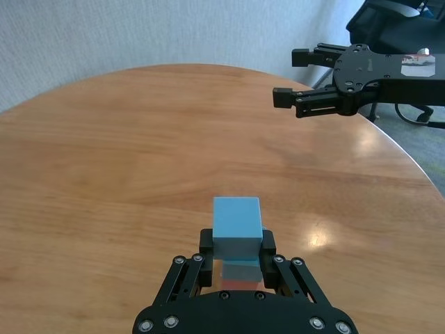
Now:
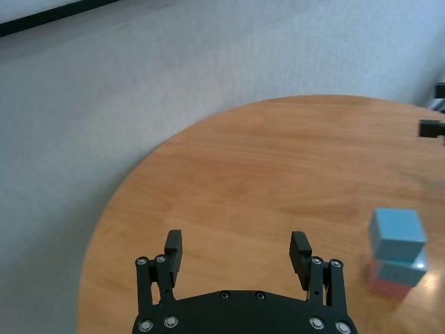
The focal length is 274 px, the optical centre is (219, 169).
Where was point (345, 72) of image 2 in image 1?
[229, 43]
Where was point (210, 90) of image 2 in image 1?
[53, 52]
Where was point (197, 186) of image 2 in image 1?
[25, 179]
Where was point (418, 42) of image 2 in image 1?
[297, 20]
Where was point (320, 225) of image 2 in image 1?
[175, 215]
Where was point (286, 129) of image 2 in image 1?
[151, 101]
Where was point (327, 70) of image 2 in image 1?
[210, 39]
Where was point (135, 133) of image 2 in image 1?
out of view
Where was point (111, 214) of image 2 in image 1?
out of view
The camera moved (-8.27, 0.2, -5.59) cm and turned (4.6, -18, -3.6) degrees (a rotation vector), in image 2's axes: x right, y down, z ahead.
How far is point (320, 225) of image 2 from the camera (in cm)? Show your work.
Same point in image 1: (175, 215)
Lens distortion: small
Corrected for the turn = (175, 215) rotated by (-4.6, 18, 3.6) degrees = (258, 238)
Shift in x = 258 − 320 = -62 px
Pixels from centre = 258 − 219 = 39 px
Depth = (focal length × move right − pixels from centre × move ahead) ÷ shift = (274 × (-8.27) − 39 × (-5.59)) ÷ (-62) = (-2265.98 − (-218.01)) ÷ (-62) = -2047.97 ÷ (-62) = 33.0 cm
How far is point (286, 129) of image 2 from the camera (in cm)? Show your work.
Same point in image 1: (151, 101)
Lens distortion: small
Corrected for the turn = (151, 101) rotated by (-4.6, 18, 3.6) degrees = (242, 124)
Shift in x = 242 − 286 = -44 px
Pixels from centre = 242 − 219 = 23 px
Depth = (focal length × move right − pixels from centre × move ahead) ÷ shift = (274 × (-8.27) − 23 × (-5.59)) ÷ (-44) = (-2265.98 − (-128.57)) ÷ (-44) = -2137.41 ÷ (-44) = 48.6 cm
